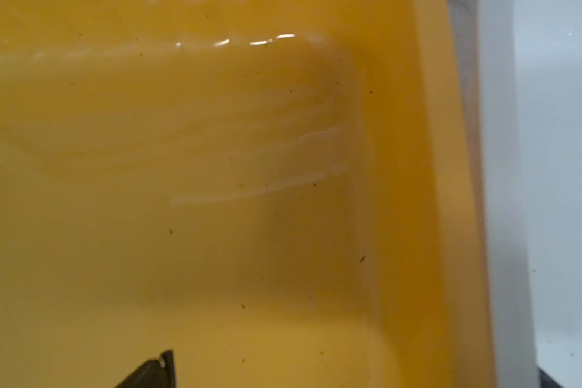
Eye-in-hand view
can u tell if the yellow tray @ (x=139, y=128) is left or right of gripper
left
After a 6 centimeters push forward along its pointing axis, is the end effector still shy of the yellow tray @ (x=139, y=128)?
Yes.
